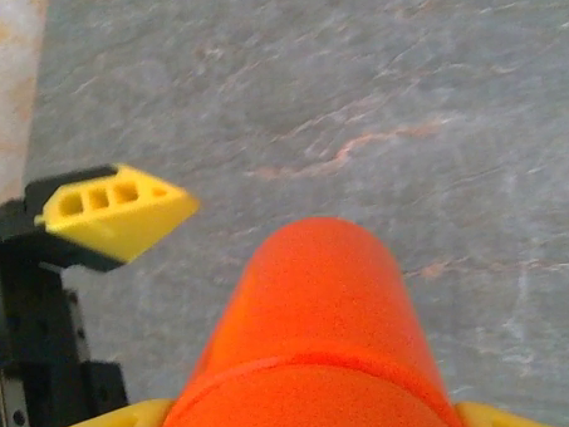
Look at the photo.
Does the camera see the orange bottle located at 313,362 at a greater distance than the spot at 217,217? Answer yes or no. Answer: No.
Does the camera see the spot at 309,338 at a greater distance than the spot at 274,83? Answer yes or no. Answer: No.
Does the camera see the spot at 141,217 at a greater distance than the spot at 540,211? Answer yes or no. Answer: No.
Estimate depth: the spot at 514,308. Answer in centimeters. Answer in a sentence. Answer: That's 30.6 cm.
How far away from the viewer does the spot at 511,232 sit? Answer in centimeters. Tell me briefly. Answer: Maybe 31.0 cm.
